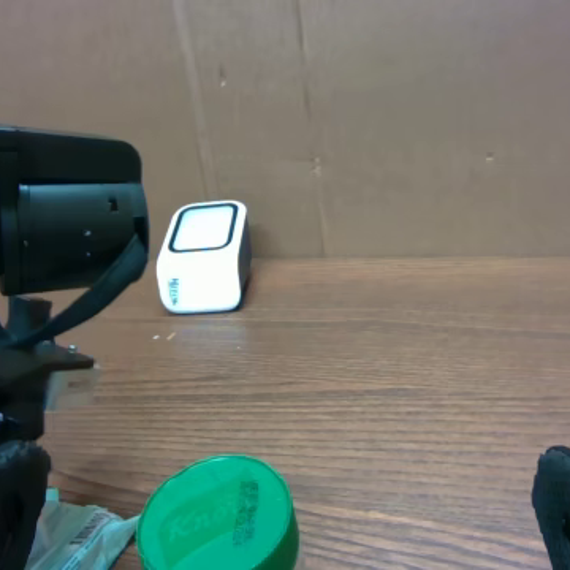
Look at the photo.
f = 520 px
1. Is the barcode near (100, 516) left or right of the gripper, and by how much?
Left by 11.5 centimeters.
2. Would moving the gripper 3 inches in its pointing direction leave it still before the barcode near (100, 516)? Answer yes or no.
Yes.
